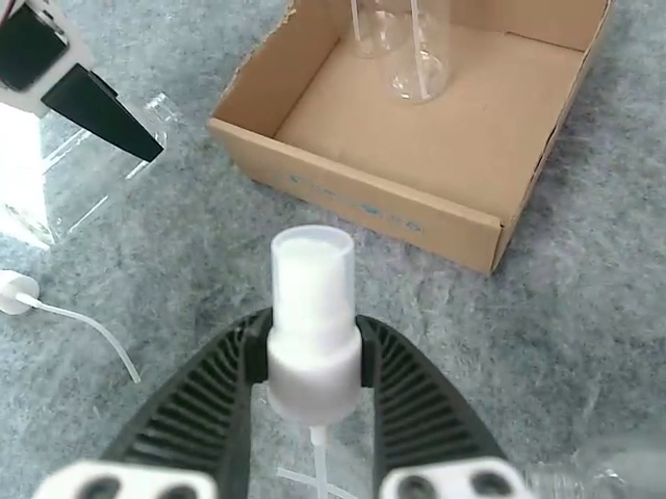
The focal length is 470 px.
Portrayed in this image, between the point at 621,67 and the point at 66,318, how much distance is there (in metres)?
0.347

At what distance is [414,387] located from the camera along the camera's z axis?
102 mm

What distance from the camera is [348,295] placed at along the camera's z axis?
0.380 feet

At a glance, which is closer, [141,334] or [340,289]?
[340,289]

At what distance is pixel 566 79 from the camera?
27.1 centimetres

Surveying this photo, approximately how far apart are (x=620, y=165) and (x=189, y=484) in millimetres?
251

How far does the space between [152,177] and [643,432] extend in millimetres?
290

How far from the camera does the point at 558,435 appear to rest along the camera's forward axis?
7.81 inches

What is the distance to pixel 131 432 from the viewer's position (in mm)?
86

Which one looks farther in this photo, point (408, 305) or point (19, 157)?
point (19, 157)

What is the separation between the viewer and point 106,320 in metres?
0.262

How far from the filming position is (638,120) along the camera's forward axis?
0.824 ft

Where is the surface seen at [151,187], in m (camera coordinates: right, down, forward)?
(-0.118, -0.039, 0.292)

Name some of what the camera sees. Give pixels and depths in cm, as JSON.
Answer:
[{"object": "thin tube", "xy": [83, 317], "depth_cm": 25.7}, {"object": "box", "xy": [354, 191], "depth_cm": 21.8}]

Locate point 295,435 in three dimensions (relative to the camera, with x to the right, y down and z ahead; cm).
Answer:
(-2.2, 8.5, 21.7)

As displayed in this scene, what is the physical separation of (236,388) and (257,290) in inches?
5.99

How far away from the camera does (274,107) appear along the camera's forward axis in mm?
283

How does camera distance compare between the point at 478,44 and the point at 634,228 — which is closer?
the point at 634,228
